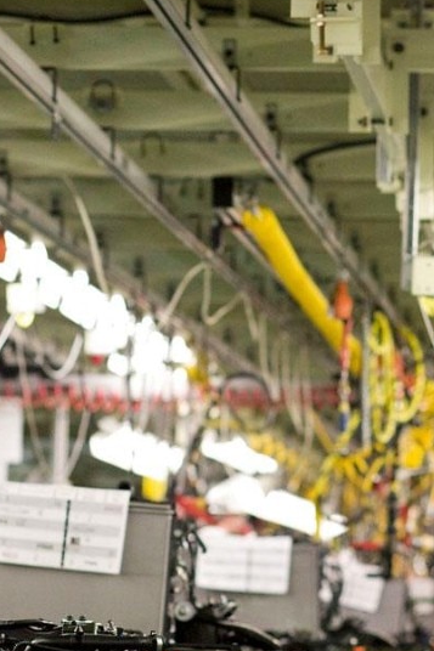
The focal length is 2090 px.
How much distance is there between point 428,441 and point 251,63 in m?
5.90

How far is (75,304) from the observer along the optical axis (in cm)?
1108

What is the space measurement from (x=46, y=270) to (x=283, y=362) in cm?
551

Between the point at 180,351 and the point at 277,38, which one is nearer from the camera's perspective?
the point at 277,38

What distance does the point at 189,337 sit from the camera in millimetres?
15169

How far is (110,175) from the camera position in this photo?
11.8m

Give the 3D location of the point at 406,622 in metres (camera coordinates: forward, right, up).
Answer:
(13.75, 1.26, -1.97)

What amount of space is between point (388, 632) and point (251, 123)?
4.98m

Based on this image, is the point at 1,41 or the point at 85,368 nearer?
the point at 1,41

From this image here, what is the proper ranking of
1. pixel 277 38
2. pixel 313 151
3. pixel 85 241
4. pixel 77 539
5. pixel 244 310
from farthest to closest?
pixel 244 310 → pixel 85 241 → pixel 313 151 → pixel 277 38 → pixel 77 539

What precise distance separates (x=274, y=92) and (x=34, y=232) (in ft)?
7.67

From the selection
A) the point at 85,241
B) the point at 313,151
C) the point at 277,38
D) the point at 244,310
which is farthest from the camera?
the point at 244,310

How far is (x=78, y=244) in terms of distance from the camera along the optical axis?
43.9 feet

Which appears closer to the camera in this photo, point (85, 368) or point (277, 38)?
point (277, 38)

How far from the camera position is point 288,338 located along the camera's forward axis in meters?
16.3

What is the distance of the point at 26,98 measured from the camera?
1036 centimetres

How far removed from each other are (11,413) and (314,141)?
669 cm

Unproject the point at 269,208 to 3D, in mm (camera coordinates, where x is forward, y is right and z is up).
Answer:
(12642, 314, 705)

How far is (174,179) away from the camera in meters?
12.5

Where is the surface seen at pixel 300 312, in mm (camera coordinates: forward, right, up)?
(16284, 652, 98)

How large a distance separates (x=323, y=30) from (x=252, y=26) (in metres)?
1.88

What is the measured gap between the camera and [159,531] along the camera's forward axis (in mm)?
7237

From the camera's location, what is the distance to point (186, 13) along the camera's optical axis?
26.9 feet
